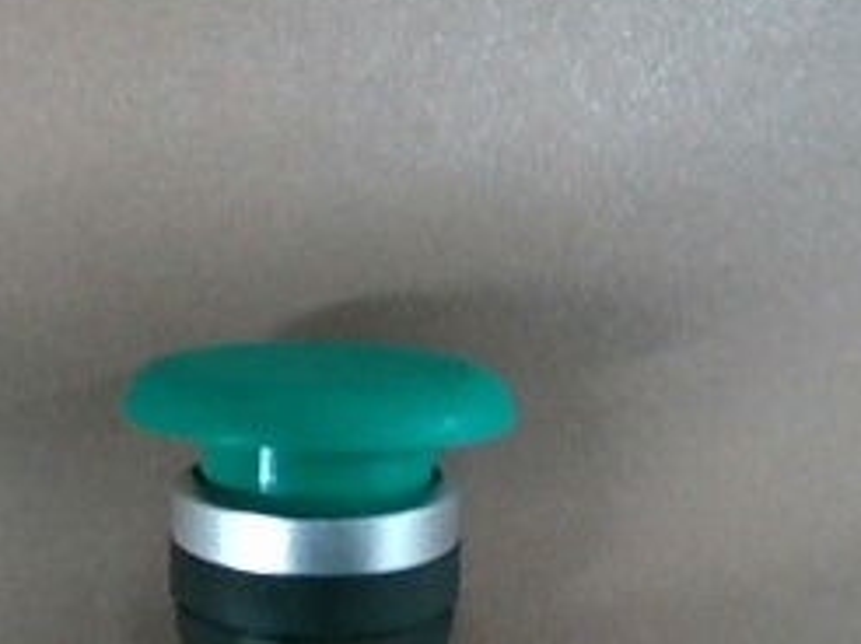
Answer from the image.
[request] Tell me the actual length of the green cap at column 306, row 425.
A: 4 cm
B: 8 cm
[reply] A: 4 cm
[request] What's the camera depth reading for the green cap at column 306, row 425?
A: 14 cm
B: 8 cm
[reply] A: 14 cm
